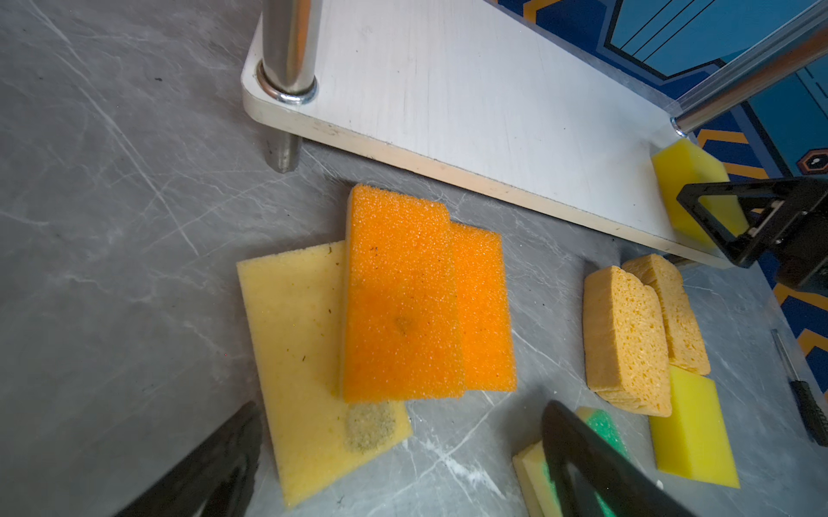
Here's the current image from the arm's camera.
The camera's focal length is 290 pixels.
Tell which is farther away: the pale yellow sponge @ (691, 444) or the orange-topped rectangular foam sponge @ (401, 345). -> Probably the pale yellow sponge.
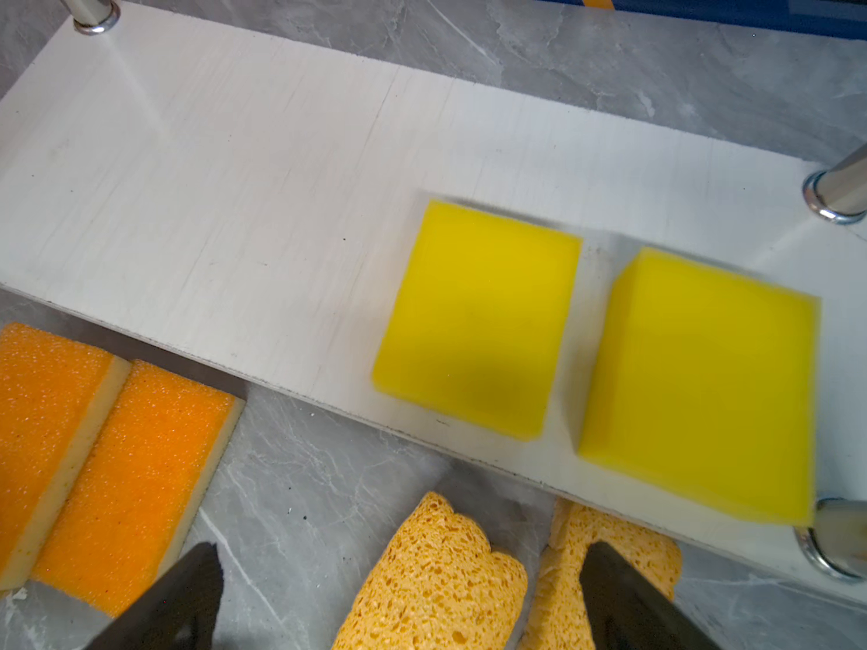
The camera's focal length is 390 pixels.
Tell which is farther away: the bright yellow sponge @ (697, 421) or the orange-topped sponge @ (125, 518). -> Probably the orange-topped sponge.
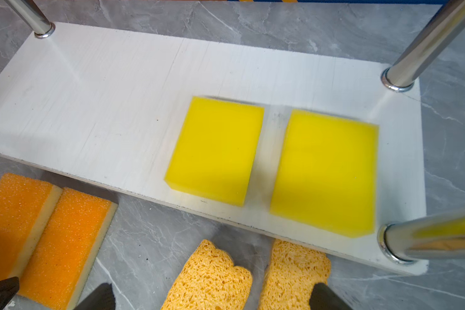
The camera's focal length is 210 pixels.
Tell which is farther away: the bright yellow sponge @ (214, 152) or the orange-topped sponge @ (55, 275). -> Probably the orange-topped sponge.
